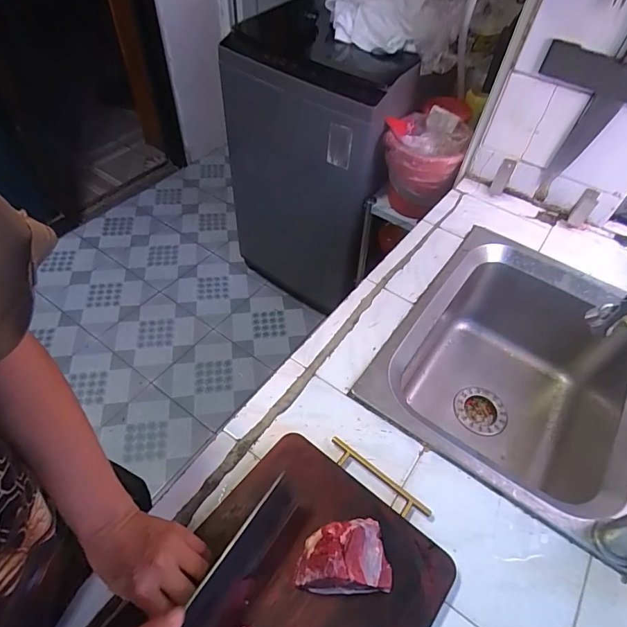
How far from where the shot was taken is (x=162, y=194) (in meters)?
1.94

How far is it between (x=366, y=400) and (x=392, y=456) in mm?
86

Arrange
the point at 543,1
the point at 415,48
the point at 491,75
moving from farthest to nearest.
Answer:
the point at 415,48, the point at 491,75, the point at 543,1

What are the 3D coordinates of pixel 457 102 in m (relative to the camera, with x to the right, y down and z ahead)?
(0.383, -0.558, 1.110)

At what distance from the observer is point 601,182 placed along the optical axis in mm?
823

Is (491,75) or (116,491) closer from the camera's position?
(116,491)

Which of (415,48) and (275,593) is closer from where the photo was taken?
(275,593)

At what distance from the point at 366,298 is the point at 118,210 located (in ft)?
5.07

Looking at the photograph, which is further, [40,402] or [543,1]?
[543,1]

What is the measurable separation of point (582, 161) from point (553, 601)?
30.61 inches

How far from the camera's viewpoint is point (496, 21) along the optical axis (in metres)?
0.97

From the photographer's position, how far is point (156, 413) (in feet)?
4.25

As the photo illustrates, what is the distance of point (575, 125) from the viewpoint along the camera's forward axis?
78.9cm

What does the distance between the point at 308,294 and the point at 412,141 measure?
0.69 metres

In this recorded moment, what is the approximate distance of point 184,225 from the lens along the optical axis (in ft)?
5.96

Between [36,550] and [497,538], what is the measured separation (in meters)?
0.49

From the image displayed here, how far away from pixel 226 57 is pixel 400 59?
44.8 centimetres

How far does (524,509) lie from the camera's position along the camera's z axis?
50.1cm

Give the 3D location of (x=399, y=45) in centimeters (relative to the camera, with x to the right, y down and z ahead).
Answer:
(20.5, -63.9, 100.3)

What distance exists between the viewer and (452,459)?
1.766ft

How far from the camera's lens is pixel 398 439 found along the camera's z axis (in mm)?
554

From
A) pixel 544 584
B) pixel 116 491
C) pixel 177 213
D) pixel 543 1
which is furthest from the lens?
pixel 177 213

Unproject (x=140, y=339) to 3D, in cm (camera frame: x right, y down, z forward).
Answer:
(-62.4, 9.9, 145.7)
